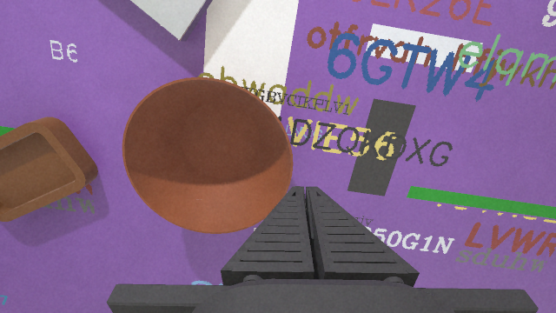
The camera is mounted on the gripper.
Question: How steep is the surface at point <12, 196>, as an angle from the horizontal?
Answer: Approx. 0 deg

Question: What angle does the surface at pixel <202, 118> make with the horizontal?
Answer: Approx. 0 deg

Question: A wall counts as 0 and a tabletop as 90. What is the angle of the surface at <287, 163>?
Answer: Approx. 19 deg

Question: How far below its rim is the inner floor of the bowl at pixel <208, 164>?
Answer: Approx. 1.5 in

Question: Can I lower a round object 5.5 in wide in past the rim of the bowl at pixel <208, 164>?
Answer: No

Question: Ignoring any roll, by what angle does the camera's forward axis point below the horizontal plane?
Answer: Approx. 68 deg

